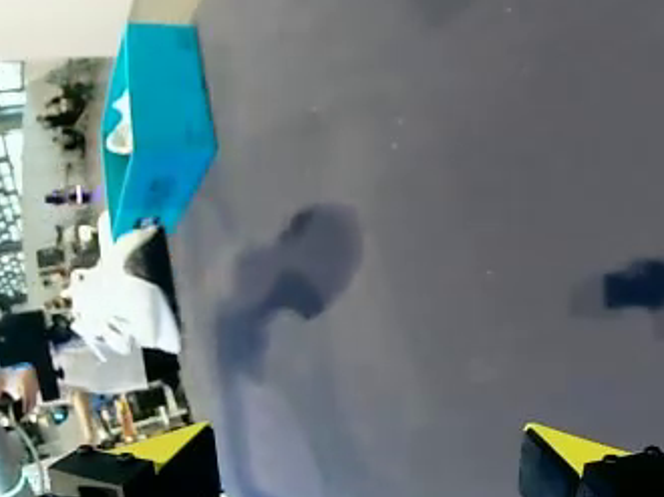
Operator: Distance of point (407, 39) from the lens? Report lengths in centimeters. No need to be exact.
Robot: Roughly 32 cm from the viewpoint.
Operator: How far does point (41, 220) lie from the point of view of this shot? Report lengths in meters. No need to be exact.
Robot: Roughly 6.20 m.
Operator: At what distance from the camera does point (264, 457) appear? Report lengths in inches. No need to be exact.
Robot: The depth is 27 in.
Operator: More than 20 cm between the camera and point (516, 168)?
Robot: Yes
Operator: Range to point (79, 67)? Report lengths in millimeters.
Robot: It's roughly 6125 mm from the lens.
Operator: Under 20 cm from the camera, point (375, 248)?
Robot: No
